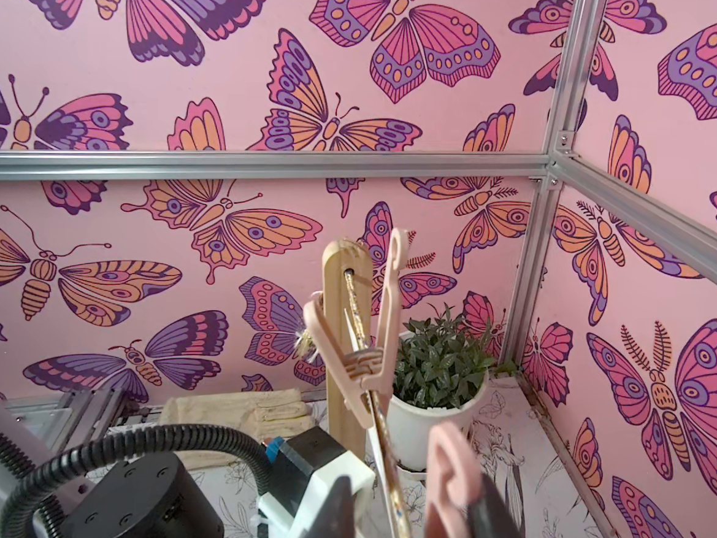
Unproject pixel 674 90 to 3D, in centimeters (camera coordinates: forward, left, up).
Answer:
(42.2, -35.6, 18.8)

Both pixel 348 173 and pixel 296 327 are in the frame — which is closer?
pixel 348 173

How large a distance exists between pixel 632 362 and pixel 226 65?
0.646m

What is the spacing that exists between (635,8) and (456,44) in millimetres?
227

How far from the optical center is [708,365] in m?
0.400

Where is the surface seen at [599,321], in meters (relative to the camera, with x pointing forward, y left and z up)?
(0.570, -0.357, -0.073)

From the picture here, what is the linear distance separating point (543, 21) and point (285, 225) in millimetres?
470

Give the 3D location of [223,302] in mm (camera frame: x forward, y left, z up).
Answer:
(716, 216, -50)

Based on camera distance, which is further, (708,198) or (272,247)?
(272,247)

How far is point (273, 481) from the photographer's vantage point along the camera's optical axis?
0.736ft

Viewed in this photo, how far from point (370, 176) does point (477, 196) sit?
0.190 metres

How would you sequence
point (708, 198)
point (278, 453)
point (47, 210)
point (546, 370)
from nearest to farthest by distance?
1. point (278, 453)
2. point (708, 198)
3. point (47, 210)
4. point (546, 370)

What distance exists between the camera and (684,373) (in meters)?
0.430

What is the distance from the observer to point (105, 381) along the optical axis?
770mm

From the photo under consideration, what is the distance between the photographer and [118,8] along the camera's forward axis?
0.527 m

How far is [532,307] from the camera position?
0.756m

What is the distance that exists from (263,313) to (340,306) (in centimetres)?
53.4

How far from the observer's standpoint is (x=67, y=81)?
55.7cm

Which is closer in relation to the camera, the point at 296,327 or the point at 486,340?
the point at 486,340

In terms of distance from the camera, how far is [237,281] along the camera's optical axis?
70.1 cm

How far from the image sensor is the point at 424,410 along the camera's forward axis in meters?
0.541

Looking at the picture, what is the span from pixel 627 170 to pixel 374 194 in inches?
14.14

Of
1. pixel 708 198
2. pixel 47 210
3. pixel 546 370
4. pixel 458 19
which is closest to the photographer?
pixel 708 198
